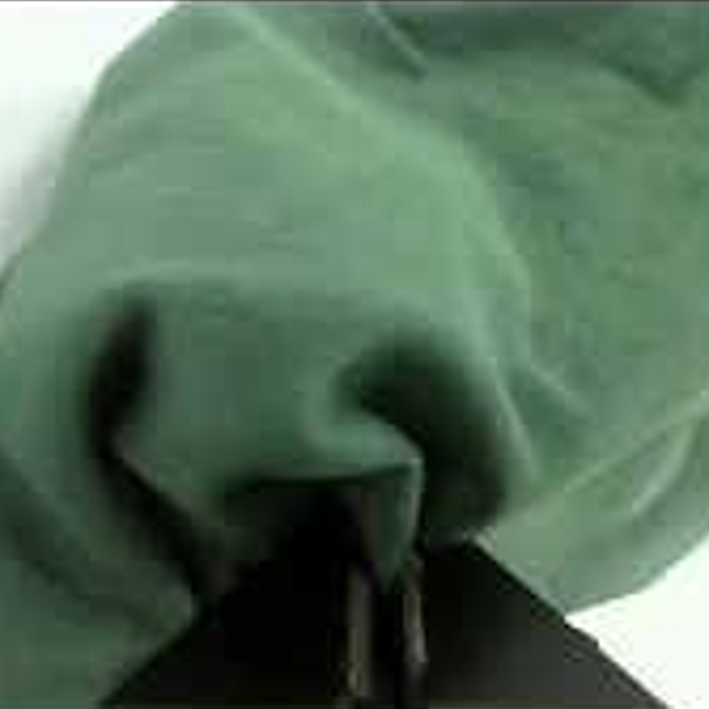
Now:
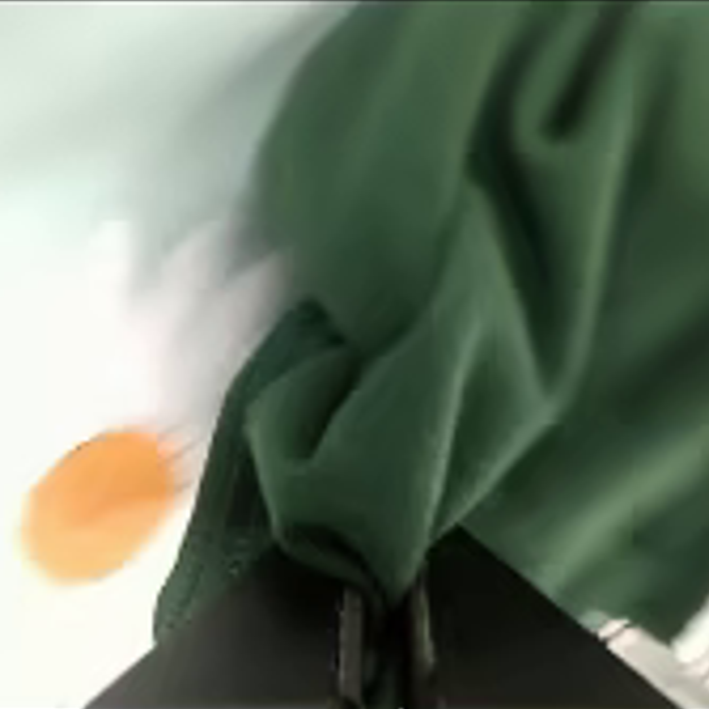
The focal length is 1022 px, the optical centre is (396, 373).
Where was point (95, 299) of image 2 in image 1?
out of view
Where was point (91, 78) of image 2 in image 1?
out of view
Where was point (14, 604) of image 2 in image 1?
out of view
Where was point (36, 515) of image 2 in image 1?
out of view
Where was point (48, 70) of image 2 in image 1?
out of view
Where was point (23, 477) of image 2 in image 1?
out of view
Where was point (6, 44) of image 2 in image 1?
out of view
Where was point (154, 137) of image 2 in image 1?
out of view
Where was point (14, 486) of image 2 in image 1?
out of view
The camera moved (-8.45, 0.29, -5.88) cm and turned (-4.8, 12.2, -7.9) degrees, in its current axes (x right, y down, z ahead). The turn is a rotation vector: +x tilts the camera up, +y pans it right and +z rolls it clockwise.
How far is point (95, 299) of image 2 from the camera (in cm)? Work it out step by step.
In image 1: out of view, so can't triangulate
Estimated depth: about 18.9 cm
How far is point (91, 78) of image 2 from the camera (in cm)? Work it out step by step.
In image 1: out of view, so can't triangulate
Estimated depth: about 16.3 cm
